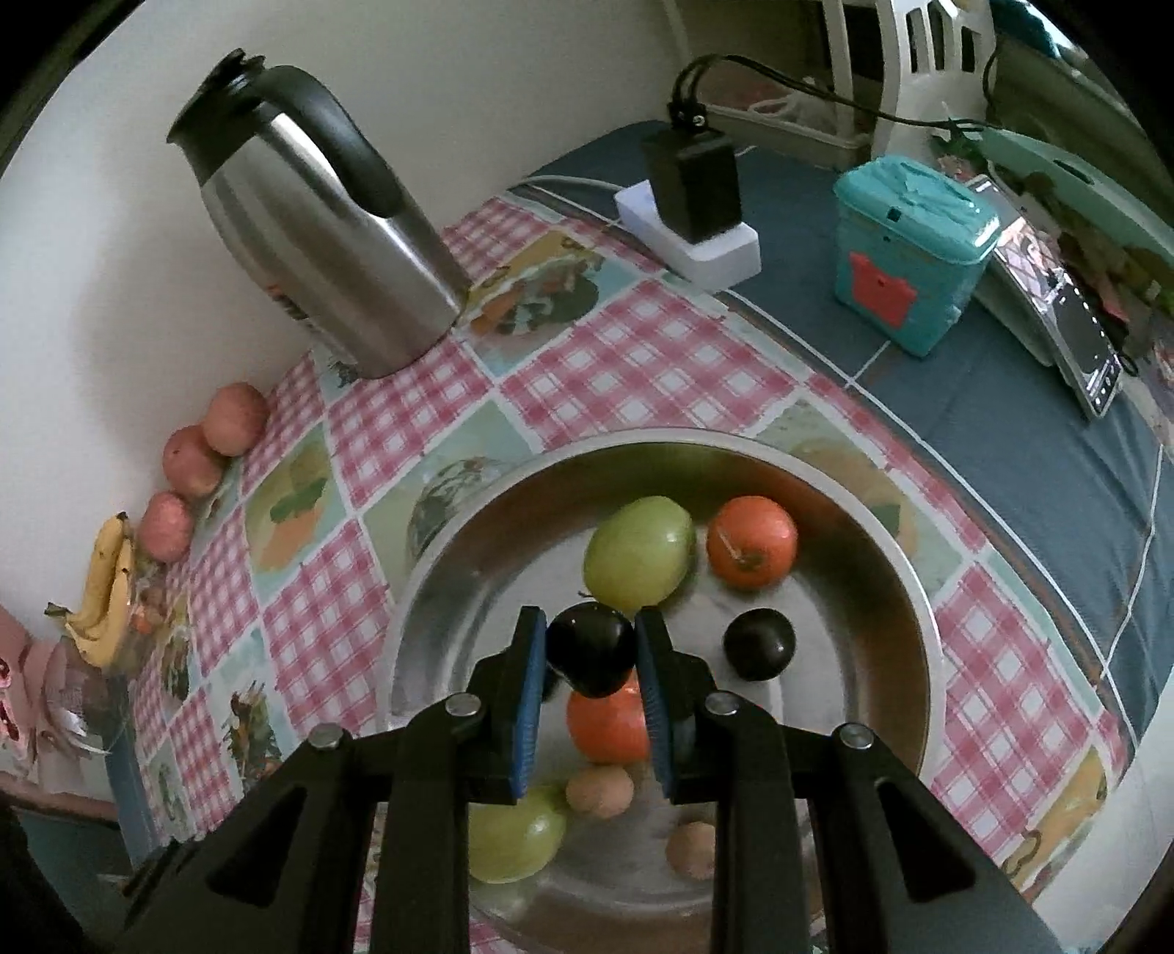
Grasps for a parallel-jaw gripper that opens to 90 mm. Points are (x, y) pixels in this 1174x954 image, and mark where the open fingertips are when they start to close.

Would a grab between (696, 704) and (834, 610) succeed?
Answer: Yes

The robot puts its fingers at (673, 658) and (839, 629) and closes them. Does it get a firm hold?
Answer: Yes

